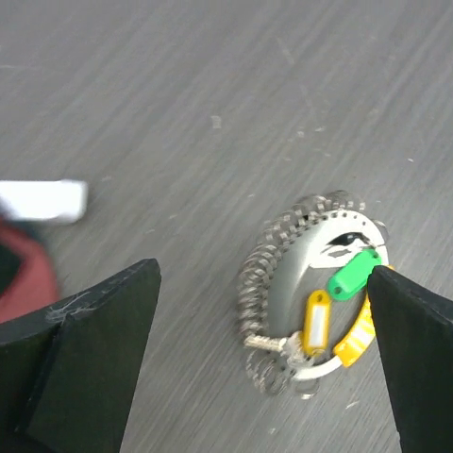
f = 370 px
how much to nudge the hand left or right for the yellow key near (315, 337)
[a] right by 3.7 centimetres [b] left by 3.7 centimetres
a
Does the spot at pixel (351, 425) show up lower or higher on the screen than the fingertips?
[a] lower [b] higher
a
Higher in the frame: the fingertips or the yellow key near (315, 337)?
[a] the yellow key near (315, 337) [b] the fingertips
b
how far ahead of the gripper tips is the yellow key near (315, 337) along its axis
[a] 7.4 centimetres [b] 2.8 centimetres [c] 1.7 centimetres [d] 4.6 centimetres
b
